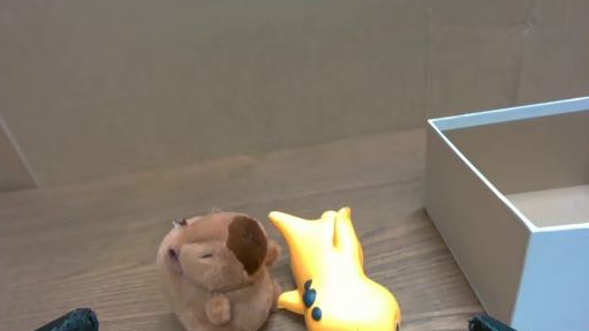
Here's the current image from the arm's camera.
Scanning this photo from bottom to top, which do you reach first, the yellow toy or the brown plush animal?
the yellow toy
Which direction in the picture, right or left, would the brown plush animal travel if it were pushed directly away from the gripper?
left
Calling sorted(objects, key=lambda o: o.y) on pixel coordinates with y pointing down, which is last, the brown plush animal or the yellow toy?
the yellow toy
If the brown plush animal tows the yellow toy behind it, which way is the pair heading in the image, right or left?
left
